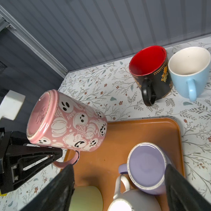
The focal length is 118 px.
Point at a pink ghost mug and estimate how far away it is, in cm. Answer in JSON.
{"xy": [67, 122], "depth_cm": 17.8}
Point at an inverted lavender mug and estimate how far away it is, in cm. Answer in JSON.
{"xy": [146, 164], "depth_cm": 21.3}
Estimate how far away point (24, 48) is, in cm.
68.0
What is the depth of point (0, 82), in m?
0.59
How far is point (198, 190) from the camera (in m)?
0.23
